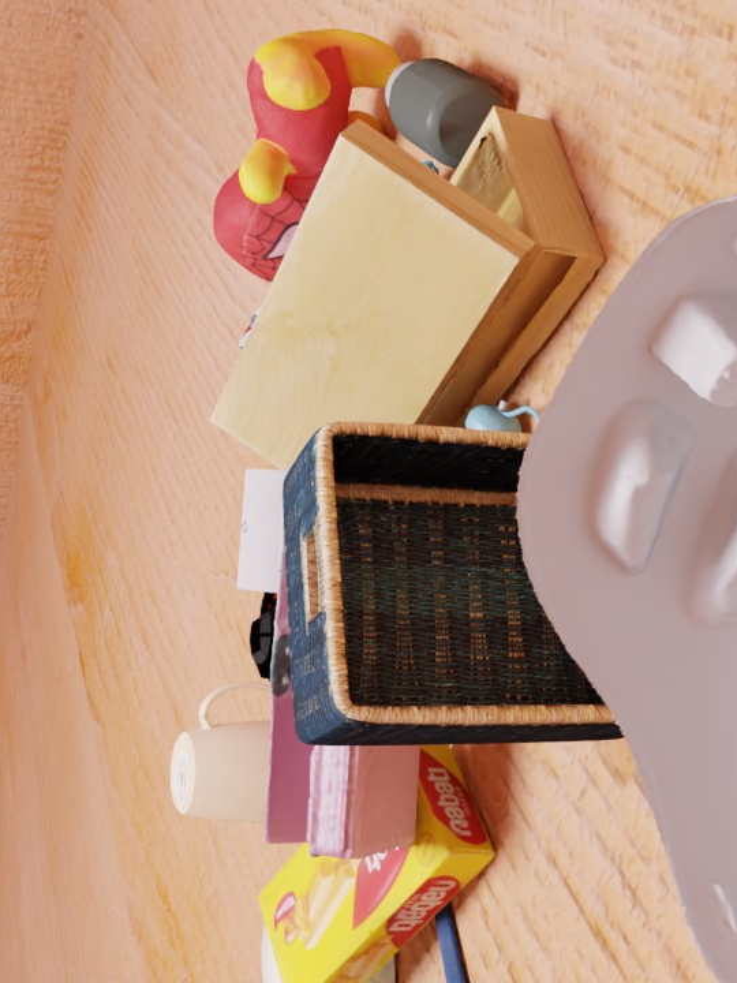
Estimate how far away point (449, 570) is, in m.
0.584
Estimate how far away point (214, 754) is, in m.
0.958
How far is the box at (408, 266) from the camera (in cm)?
79.5
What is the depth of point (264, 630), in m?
1.108
